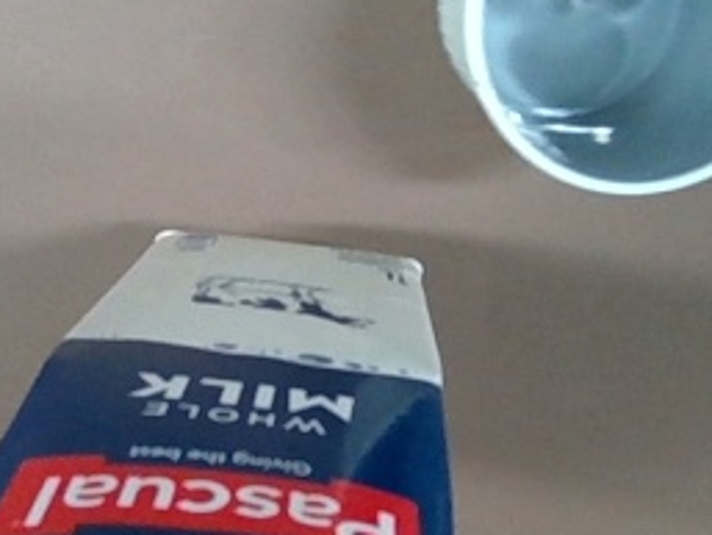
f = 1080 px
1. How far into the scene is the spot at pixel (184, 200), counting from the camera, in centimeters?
Around 35.7 cm.
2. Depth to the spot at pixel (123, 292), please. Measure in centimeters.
Close to 22.7 cm.
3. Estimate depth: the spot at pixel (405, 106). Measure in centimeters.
The camera is 34.9 cm from the spot at pixel (405, 106).
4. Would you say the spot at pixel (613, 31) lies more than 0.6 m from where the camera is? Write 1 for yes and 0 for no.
0
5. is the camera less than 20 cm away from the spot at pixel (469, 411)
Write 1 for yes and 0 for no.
0
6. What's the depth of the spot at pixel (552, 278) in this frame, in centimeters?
Estimated at 36.6 cm.
